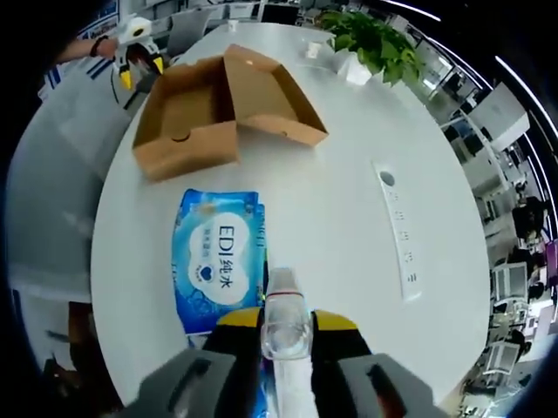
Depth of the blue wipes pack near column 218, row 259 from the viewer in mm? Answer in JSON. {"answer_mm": 200}
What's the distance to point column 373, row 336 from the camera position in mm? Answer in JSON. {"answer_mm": 239}
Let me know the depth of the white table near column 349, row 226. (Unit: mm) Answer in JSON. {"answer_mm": 290}
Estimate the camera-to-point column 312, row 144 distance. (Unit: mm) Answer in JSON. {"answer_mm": 302}
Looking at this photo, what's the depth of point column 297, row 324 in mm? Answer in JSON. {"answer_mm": 83}
